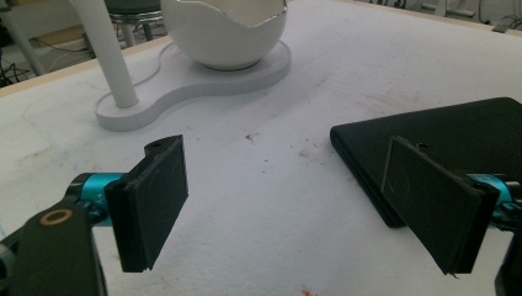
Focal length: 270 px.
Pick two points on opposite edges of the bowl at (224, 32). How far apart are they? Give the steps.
Actual size ~ 11.7 cm
Opposite edges: (170, 35), (281, 35)
Size in the image = 281 - 170 = 111 px
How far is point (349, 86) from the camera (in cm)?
31.3
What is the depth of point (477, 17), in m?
2.375
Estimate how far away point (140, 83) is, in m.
0.288
